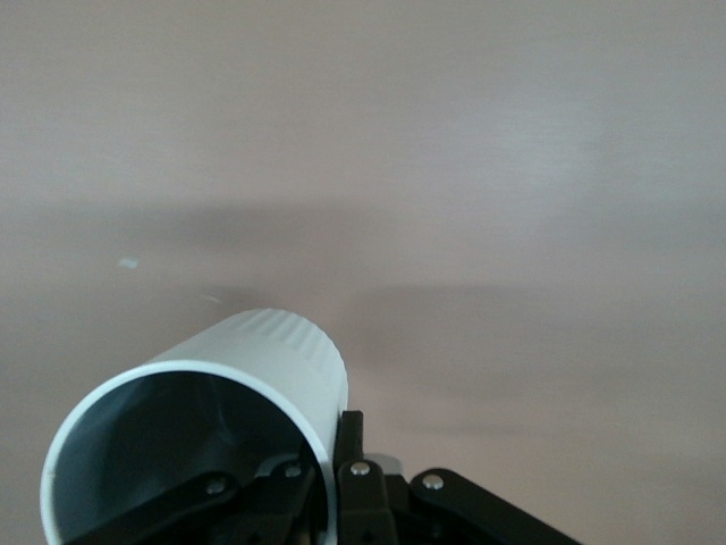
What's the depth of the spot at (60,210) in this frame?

The depth is 11.9 in.

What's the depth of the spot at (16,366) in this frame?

The depth is 12.8 in.

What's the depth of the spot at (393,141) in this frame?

The depth is 11.3 in.

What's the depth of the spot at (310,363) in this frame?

The depth is 6.8 in.

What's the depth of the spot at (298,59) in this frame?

The depth is 11.0 in.

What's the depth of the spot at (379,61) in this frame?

The depth is 10.9 in.

